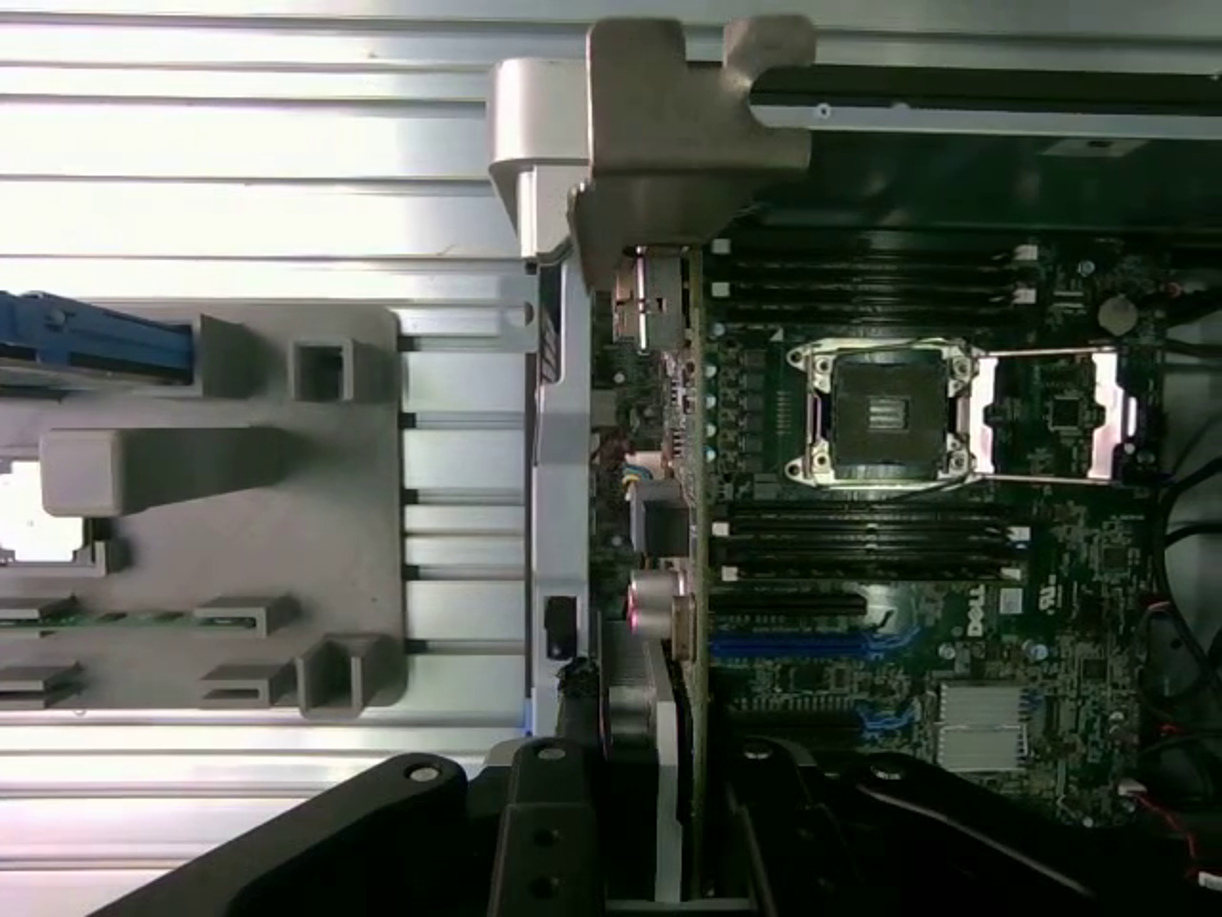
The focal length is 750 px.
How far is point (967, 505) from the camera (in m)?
0.375
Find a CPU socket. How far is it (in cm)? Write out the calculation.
Pixel: (888, 411)
Opposite edges: (808, 413), (969, 413)
Apparent size = 969 - 808 = 161 px
Physical size ≈ 7.9 cm
Depth = focal length × physical size / apparent size = 750 × 7.9 / 161 = 36.8 cm
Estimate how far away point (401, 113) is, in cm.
38.0
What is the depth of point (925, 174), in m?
0.276
